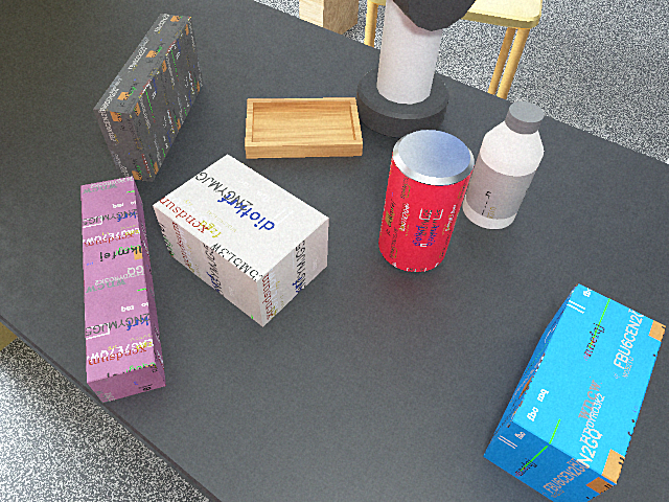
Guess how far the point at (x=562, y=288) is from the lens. roughly 488 millimetres
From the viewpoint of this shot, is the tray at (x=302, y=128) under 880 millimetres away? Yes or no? yes
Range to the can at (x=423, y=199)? roughly 413 millimetres
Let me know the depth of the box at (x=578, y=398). roughly 341 millimetres
